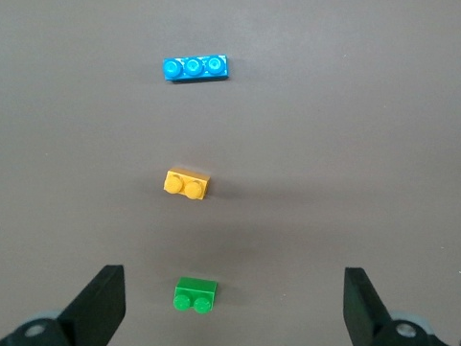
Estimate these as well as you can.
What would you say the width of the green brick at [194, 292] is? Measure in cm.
Around 6.0 centimeters across.
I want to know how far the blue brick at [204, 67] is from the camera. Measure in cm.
Estimated at 54.9 centimeters.
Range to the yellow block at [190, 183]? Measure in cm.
The camera is 56.1 centimeters from the yellow block at [190, 183].
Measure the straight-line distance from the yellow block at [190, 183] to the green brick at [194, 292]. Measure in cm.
Just about 17.9 centimeters.
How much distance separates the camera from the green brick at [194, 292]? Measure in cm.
It's 58.6 centimeters away.
